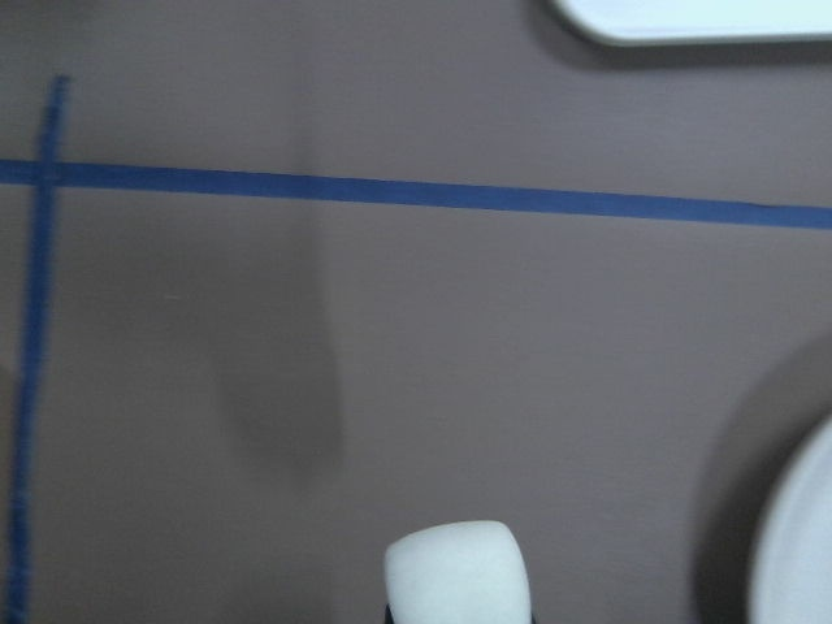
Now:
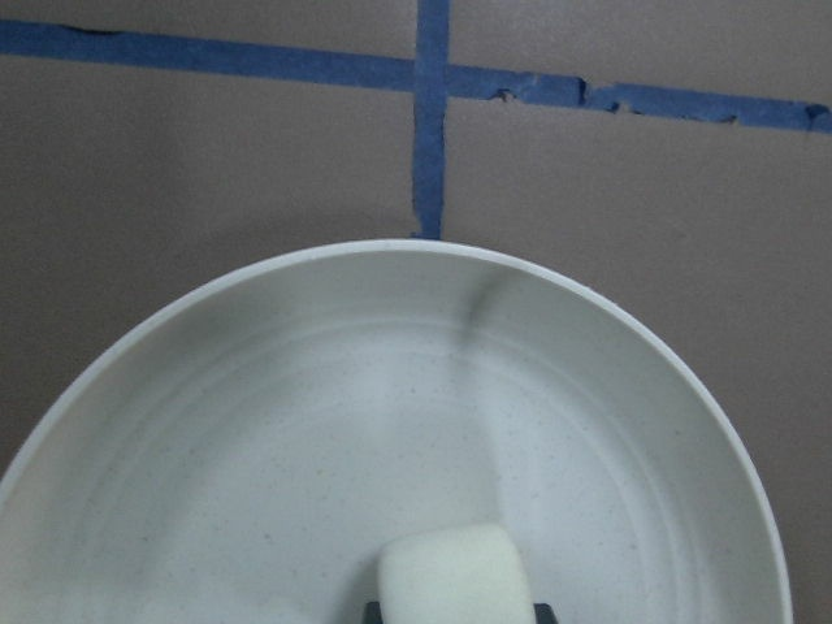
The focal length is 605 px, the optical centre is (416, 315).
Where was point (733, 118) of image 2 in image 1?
out of view
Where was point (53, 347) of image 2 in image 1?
[754, 408]
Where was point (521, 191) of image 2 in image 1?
out of view
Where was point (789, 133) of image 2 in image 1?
out of view
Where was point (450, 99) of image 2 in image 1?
out of view
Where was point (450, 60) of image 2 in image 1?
out of view
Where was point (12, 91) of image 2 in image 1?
[728, 253]
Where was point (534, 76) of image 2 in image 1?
out of view
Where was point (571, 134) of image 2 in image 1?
out of view
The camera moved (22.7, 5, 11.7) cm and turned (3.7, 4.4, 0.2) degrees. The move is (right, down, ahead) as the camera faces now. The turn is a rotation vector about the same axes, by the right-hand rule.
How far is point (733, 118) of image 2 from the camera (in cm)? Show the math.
Match in image 1: out of view, so can't triangulate
Depth by eye ≈ 19.3 cm
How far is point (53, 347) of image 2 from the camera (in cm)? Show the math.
Match in image 1: (754, 408)
Lens distortion: small
With the camera's turn undone = (754, 408) rotated by (-3.7, -4.4, -0.2) degrees = (699, 443)
Disparity in x = 699 - 53 = 646 px
Pixels from centre = 699 - 416 = 283 px
Depth = (focal length × move right - pixels from centre × move ahead) / disparity = (605 × 22.7 - 283 × 11.7) / 646 = (13733.5 - 3311.1) / 646 = 10422.4 / 646 = 16.1 cm
